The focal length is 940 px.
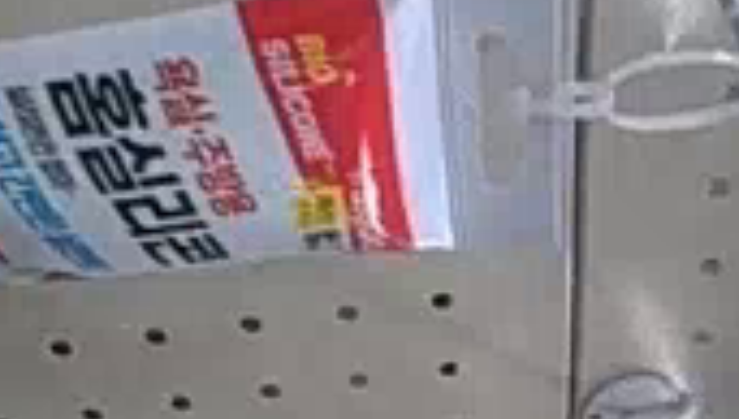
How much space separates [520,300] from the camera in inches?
11.13

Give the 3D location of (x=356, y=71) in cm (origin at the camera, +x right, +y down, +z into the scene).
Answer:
(-0.2, -1.9, 13.5)

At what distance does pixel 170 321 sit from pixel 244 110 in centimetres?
16.0

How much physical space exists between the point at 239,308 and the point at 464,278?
0.220ft

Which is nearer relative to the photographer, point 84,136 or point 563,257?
point 84,136

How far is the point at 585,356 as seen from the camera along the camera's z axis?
0.298 meters

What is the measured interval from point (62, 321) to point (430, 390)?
0.116 meters

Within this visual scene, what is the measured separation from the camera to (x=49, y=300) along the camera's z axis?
0.274 metres

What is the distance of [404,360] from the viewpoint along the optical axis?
294 mm

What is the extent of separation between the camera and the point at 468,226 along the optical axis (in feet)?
0.520

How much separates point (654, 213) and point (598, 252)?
2.0 cm

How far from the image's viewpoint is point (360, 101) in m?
0.137

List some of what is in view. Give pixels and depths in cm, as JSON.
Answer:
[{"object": "tube", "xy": [45, 144], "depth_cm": 13.4}]

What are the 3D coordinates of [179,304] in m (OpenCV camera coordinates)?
(-0.055, 0.028, 0.277)

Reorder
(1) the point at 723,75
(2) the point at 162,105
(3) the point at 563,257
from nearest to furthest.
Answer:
(2) the point at 162,105, (1) the point at 723,75, (3) the point at 563,257

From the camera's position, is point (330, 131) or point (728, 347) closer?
point (330, 131)

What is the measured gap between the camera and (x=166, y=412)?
302 mm

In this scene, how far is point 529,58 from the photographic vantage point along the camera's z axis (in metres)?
0.142
